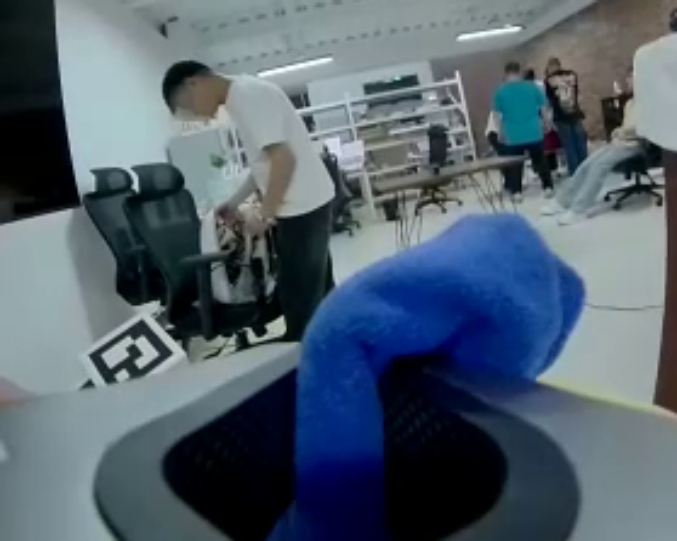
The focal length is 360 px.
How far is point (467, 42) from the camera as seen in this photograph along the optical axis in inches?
166.02

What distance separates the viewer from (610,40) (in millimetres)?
3530

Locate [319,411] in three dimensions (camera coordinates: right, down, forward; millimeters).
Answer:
(-5, 34, 89)

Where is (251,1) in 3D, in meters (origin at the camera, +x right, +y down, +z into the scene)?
(-1.000, -2.876, 3.223)

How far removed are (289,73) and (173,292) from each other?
3855 millimetres

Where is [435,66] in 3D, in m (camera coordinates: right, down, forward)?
(1.350, -2.731, 4.362)

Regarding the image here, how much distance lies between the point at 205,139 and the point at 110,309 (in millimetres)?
1793

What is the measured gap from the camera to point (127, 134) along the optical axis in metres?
2.485

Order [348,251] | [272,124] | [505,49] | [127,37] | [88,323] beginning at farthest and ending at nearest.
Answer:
1. [505,49]
2. [348,251]
3. [127,37]
4. [88,323]
5. [272,124]

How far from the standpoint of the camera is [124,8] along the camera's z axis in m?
2.484

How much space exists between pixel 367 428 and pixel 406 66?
16.703 ft

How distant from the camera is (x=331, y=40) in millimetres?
4122

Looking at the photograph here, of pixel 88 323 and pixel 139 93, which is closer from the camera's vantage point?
pixel 88 323

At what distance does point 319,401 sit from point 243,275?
1567 millimetres

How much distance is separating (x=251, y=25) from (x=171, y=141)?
6.440 ft

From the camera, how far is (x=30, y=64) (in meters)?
0.729

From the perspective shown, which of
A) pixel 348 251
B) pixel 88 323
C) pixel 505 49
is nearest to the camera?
pixel 88 323

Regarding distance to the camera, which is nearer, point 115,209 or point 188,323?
point 188,323

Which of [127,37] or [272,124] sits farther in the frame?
[127,37]

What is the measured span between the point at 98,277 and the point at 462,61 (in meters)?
4.880

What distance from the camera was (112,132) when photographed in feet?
7.529

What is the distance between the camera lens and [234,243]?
5.078 ft

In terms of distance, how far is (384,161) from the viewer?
15.519 ft
